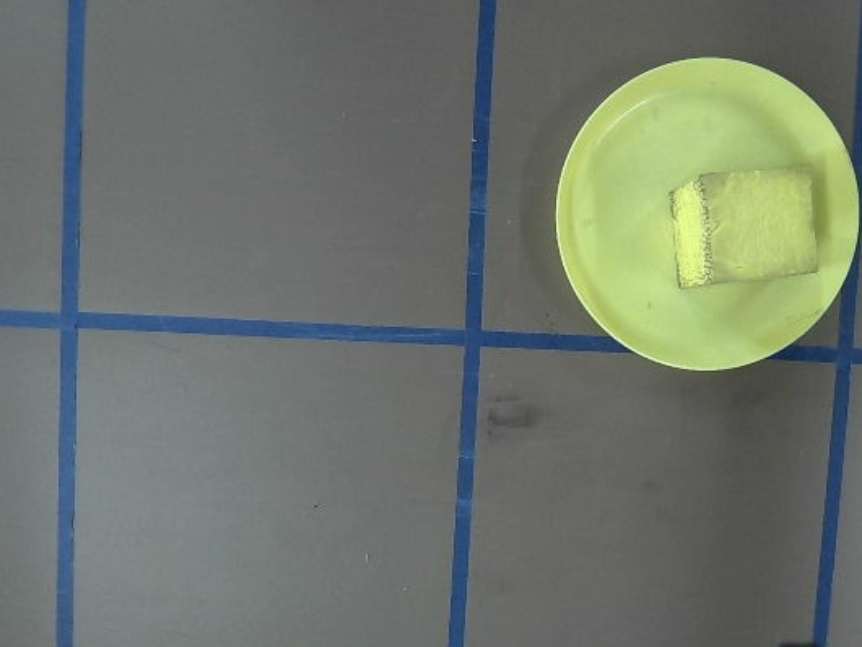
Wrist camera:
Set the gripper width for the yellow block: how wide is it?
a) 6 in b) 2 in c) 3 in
c
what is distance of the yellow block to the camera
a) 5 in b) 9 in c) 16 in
c
